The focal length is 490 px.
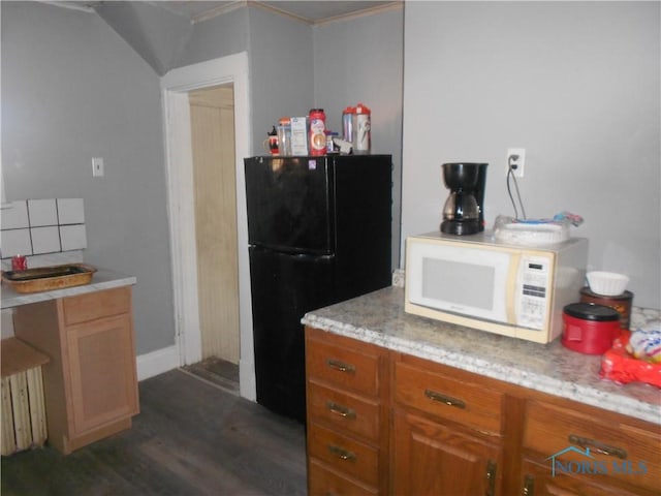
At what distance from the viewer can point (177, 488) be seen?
223 centimetres

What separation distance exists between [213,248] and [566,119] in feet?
8.31

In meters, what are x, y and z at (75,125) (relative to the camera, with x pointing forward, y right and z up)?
(2.83, -1.48, 0.71)

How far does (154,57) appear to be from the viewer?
302 cm

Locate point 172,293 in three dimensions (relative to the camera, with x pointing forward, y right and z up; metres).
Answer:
(3.41, -1.11, -0.32)

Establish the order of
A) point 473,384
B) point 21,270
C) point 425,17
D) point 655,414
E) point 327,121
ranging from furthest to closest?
1. point 327,121
2. point 21,270
3. point 425,17
4. point 473,384
5. point 655,414

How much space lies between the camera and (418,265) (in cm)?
174

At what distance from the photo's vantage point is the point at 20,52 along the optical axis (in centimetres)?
258

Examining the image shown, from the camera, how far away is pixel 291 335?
2.59m

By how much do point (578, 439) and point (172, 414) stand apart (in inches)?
89.9

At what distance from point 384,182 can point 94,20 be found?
195cm

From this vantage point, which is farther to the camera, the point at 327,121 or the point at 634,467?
the point at 327,121

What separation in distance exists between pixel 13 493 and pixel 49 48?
7.43 ft

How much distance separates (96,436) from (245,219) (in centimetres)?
141

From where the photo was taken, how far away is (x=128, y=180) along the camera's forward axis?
310 cm

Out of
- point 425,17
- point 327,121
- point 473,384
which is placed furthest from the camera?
point 327,121

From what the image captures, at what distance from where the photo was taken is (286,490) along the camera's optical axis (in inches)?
86.8

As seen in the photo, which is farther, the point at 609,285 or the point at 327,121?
the point at 327,121

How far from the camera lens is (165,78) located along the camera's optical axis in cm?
315

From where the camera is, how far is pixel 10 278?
2311 millimetres

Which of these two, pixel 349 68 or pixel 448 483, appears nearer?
pixel 448 483

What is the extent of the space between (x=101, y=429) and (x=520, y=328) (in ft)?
7.25

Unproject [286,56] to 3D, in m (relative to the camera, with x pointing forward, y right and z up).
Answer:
(2.92, -0.26, 1.15)
